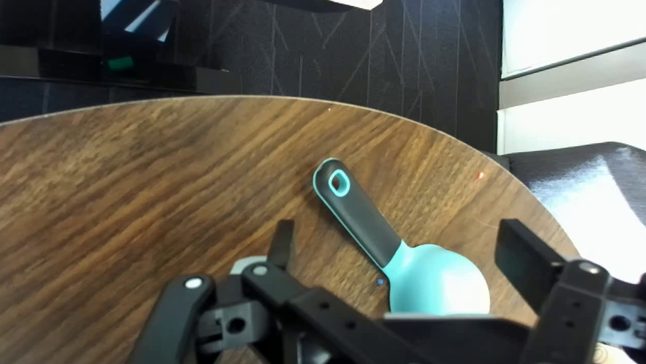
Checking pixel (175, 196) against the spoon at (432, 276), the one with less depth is pixel (175, 196).
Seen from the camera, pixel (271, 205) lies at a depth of 19.0 cm.
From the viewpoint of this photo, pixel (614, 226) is 112.6 cm away.
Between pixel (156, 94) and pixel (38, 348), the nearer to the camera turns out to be pixel (38, 348).
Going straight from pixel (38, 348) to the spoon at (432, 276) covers 18.6 cm.
